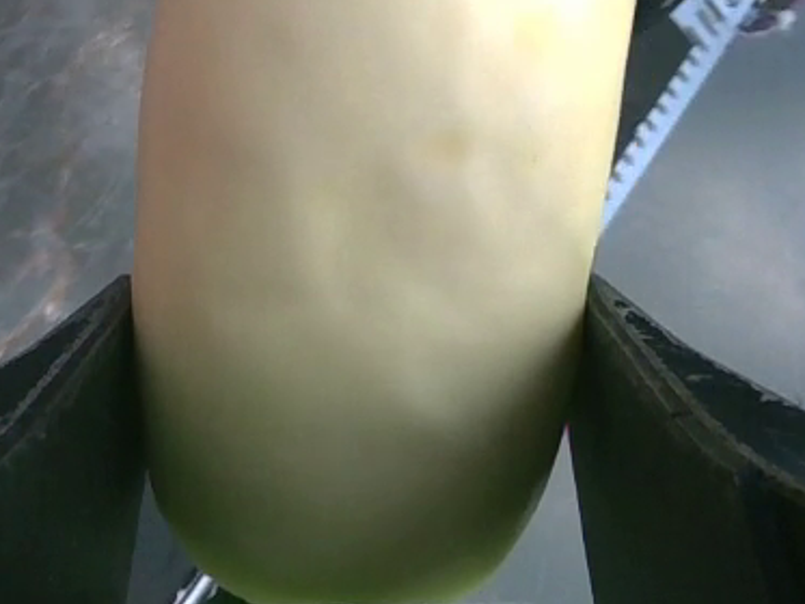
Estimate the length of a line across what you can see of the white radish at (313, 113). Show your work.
True span ≈ 6.0 cm
Endpoints: (143, 92), (612, 151)
Span in pixels = √((612 - 143)² + (151 - 92)²) = 473 px
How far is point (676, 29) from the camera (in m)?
0.465
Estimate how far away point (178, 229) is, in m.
0.114
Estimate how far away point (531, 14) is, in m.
0.109
